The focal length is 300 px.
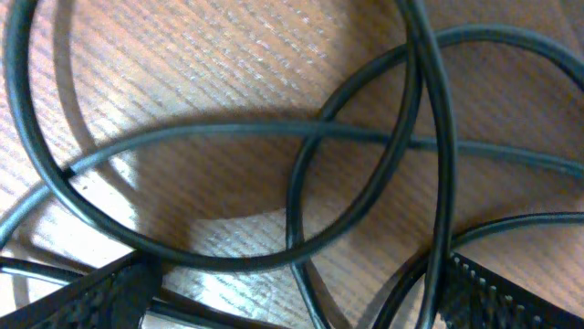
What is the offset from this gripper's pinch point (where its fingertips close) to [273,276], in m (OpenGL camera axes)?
(-0.006, -0.004, -0.005)

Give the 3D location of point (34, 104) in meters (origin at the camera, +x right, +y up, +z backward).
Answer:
(-0.074, 0.017, -0.084)

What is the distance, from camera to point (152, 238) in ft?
0.31

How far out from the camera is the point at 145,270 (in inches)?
3.71

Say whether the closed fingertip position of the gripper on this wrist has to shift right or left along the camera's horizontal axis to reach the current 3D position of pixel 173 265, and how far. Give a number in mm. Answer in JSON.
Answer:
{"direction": "left", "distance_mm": 39}

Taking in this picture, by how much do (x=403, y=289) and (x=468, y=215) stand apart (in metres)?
0.03

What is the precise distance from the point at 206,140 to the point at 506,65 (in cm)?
9.3

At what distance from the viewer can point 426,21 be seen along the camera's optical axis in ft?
0.27

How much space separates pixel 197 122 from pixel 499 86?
0.302 feet

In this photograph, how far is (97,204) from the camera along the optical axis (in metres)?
0.09

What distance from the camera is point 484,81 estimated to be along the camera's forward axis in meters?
0.09

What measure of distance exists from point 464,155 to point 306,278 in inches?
2.57

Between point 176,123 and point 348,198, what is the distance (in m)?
0.06

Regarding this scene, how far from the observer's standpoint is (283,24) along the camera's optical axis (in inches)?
3.25

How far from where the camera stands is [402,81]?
0.09 m

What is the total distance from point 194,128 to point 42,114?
0.143 ft

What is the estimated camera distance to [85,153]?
0.287ft

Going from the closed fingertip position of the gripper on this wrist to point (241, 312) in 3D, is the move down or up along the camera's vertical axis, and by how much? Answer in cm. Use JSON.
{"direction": "down", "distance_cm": 1.7}

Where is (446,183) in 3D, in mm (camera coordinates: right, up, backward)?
(46, -6, -90)

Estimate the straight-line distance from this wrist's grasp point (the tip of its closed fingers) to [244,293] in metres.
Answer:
0.02

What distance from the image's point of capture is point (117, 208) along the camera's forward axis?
92 millimetres

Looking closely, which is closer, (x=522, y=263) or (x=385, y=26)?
(x=385, y=26)

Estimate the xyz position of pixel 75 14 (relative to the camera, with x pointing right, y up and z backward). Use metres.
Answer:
(-0.059, 0.041, -0.079)
